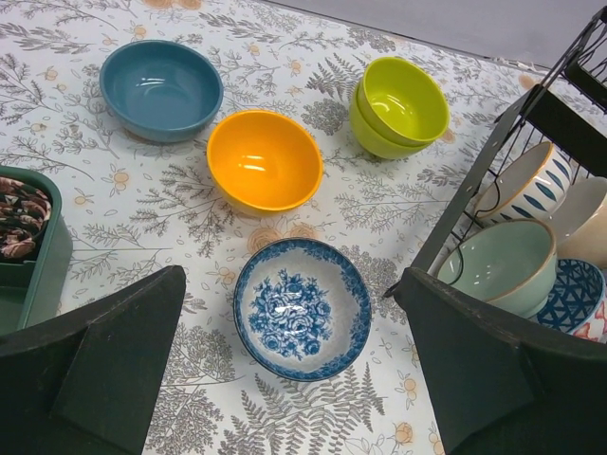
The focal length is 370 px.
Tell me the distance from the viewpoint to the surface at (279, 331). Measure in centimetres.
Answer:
33.7 centimetres
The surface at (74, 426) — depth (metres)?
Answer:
0.077 metres
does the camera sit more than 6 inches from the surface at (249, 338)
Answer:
yep
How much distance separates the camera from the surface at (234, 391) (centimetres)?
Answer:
31.7 centimetres
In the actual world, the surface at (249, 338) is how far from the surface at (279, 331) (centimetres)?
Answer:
4.7 centimetres
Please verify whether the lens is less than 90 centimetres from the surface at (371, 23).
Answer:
yep
